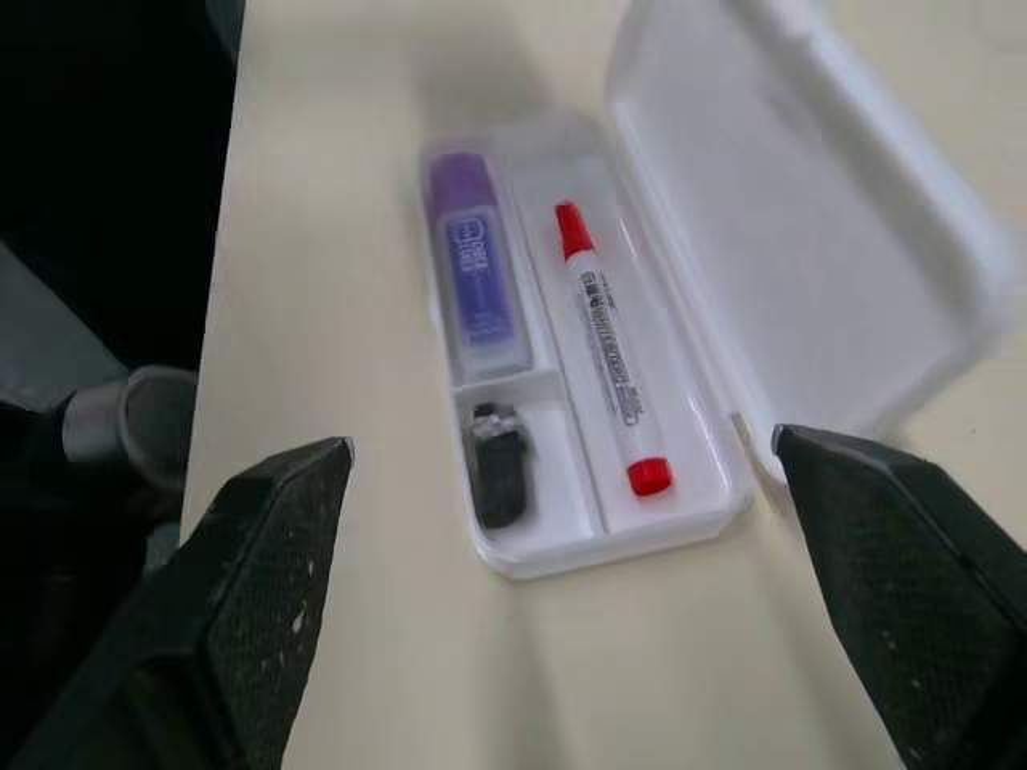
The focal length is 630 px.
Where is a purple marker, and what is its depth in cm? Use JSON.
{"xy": [487, 324], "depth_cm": 23.2}
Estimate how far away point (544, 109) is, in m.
0.33
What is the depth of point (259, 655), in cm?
6.6
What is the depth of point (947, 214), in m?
0.13
